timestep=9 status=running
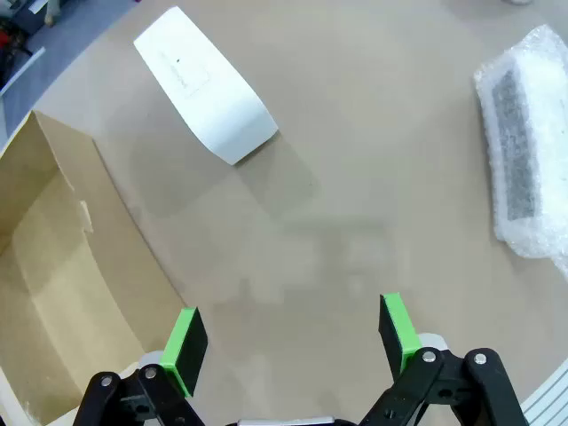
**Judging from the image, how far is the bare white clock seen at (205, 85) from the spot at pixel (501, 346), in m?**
I'd say 0.308 metres.

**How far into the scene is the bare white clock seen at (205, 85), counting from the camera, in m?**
Close to 0.197 metres.

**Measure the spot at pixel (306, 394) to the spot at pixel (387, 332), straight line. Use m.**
The distance is about 0.153 metres.

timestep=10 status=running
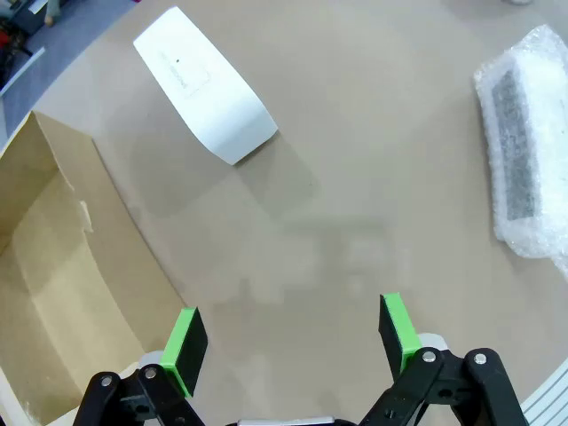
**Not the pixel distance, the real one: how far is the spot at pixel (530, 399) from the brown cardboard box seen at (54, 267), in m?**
approx 0.504 metres

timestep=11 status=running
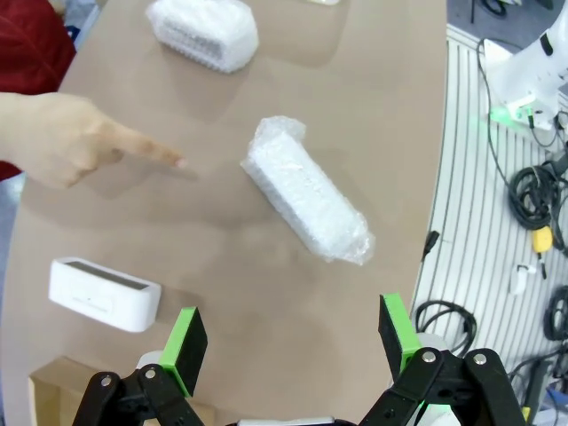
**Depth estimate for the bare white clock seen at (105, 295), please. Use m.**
Approximately 0.307 metres.

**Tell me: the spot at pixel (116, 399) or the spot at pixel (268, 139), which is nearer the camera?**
The spot at pixel (116, 399), I think.

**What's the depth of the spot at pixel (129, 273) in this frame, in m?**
It's 0.381 metres away.

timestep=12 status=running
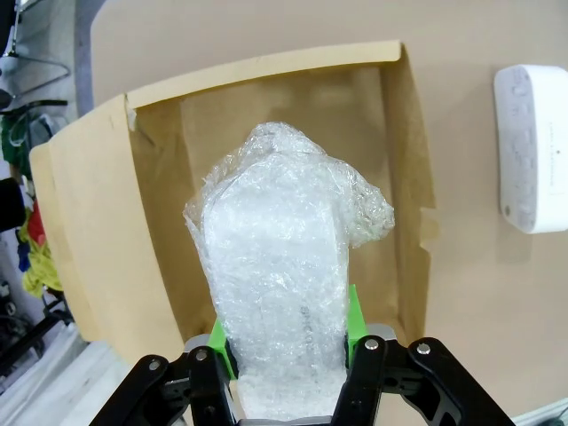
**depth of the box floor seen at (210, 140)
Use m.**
Somewhere near 0.277 metres.

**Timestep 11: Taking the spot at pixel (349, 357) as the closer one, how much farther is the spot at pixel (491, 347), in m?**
0.163 metres farther.

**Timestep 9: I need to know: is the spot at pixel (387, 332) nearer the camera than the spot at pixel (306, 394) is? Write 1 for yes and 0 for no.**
1

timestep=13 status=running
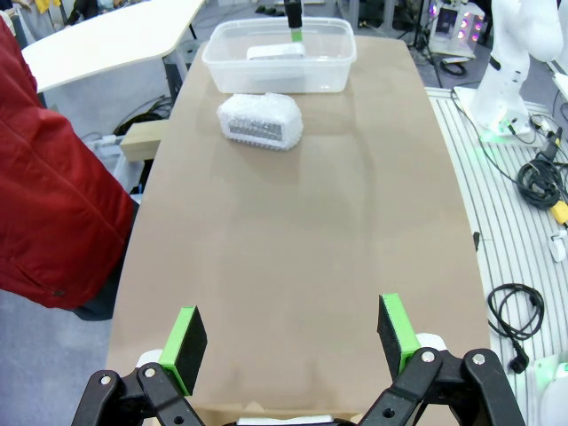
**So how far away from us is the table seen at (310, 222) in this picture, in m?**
Roughly 0.526 metres.

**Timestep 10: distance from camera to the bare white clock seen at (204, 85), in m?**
Its depth is about 0.198 metres.

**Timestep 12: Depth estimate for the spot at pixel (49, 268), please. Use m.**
1.124 metres, roughly.

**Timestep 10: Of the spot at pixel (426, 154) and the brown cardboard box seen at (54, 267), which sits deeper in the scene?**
The brown cardboard box seen at (54, 267) is the more distant one.

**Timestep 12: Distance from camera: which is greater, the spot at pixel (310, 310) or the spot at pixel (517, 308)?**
The spot at pixel (517, 308) is farther.

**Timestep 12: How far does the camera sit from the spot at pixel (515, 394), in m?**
Looks like 0.320 metres.

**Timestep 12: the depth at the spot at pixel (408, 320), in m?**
Maybe 0.253 metres.

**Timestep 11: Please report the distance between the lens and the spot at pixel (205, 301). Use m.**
Close to 0.388 metres.

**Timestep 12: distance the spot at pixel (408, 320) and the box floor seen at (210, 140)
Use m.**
They're about 0.233 metres apart.

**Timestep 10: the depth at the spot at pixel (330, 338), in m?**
About 0.240 metres from the camera.

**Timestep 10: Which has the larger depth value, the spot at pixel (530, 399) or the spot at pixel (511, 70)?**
The spot at pixel (530, 399) is further away.

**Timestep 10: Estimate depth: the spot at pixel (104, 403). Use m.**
It's about 0.076 metres away.

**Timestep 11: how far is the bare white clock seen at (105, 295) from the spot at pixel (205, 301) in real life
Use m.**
~0.127 metres

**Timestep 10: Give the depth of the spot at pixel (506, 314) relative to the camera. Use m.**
The spot at pixel (506, 314) sits about 0.218 metres away.

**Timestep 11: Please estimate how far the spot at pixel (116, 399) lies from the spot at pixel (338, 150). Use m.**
Somewhere around 0.392 metres.

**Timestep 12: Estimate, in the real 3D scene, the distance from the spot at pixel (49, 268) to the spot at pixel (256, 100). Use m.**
I get 1.361 metres.

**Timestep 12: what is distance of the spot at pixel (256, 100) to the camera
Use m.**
Around 0.262 metres.

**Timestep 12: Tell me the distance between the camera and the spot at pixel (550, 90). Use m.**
It's roughly 0.165 metres from the lens.

